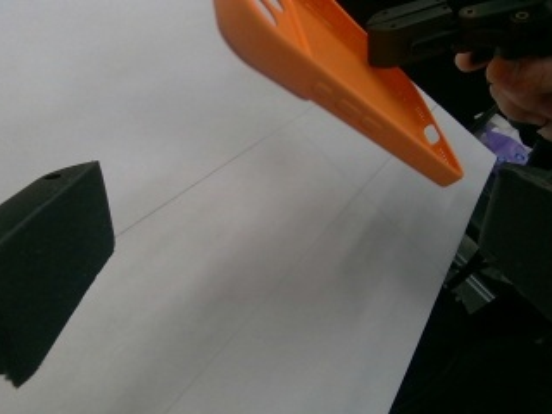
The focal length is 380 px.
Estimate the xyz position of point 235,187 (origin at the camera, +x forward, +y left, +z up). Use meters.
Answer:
(0.284, 0.031, 0.015)

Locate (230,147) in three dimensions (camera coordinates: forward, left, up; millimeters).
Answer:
(301, 37, 48)

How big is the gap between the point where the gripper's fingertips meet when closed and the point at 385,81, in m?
0.140

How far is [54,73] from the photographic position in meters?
0.262

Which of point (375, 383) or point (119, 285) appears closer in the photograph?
point (119, 285)

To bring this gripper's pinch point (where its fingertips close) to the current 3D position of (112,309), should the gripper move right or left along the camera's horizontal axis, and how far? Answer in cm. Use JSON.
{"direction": "left", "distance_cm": 9.2}

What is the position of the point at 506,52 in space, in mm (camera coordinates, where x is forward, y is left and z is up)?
(181, -112, 75)

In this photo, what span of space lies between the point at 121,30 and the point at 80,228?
29.8cm

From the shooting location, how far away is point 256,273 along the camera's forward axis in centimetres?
25.4

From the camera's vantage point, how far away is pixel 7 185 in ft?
0.686

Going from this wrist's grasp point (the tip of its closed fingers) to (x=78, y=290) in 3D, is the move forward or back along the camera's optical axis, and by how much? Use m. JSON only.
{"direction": "back", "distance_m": 0.032}

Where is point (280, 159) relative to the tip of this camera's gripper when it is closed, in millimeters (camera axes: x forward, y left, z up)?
(213, 0, 36)

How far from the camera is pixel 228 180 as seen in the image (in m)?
0.284

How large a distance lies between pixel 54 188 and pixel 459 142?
0.499 m

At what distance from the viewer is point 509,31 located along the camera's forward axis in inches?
6.83

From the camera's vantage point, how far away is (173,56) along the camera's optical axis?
0.326 m

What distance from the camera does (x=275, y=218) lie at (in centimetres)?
28.5

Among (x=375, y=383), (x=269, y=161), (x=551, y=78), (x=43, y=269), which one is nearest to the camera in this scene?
(x=43, y=269)

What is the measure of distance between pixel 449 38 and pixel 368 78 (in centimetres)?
4.2

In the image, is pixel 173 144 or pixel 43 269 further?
pixel 173 144

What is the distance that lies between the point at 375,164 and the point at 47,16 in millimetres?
310

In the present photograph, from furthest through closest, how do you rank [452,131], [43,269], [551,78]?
1. [452,131]
2. [551,78]
3. [43,269]

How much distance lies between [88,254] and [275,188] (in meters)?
0.226

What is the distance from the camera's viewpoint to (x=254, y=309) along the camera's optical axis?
0.241 meters

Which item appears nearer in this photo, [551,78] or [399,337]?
[551,78]

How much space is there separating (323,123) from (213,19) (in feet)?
0.509

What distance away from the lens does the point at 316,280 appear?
27.4 centimetres
